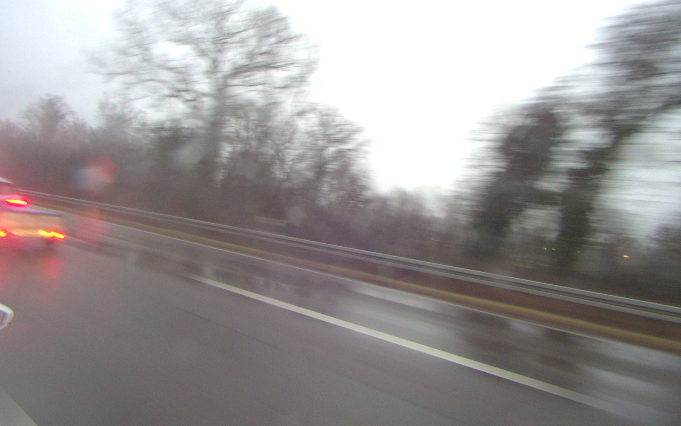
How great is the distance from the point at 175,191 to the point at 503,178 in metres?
29.6

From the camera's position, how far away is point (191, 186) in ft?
108

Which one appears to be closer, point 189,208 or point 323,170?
point 189,208

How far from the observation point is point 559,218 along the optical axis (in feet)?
61.9

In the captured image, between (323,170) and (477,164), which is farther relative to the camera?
(323,170)

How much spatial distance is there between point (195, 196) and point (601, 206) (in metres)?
31.3

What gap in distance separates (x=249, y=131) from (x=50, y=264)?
2425 centimetres

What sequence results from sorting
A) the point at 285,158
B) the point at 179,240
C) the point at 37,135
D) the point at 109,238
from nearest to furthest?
1. the point at 37,135
2. the point at 109,238
3. the point at 179,240
4. the point at 285,158

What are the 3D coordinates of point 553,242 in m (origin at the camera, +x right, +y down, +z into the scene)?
(11.41, 1.05, 18.91)

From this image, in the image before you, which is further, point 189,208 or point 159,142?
point 189,208

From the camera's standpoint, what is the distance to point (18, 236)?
6503 mm

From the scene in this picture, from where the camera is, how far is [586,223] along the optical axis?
17.6 metres

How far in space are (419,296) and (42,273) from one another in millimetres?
8152

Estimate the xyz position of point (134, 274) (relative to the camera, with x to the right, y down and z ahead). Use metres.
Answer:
(-4.06, 0.97, 6.84)

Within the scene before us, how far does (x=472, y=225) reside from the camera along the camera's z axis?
96.9 ft

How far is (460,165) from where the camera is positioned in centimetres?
2813

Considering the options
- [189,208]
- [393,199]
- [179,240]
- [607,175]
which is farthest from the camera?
[393,199]

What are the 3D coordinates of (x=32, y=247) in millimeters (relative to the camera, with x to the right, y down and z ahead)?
(-5854, 453, 6618)

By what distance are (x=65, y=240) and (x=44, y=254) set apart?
0.42m

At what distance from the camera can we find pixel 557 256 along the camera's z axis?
18359mm

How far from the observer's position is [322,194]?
50532 mm

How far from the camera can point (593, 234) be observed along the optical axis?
733 inches

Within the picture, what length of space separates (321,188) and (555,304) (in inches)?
1628
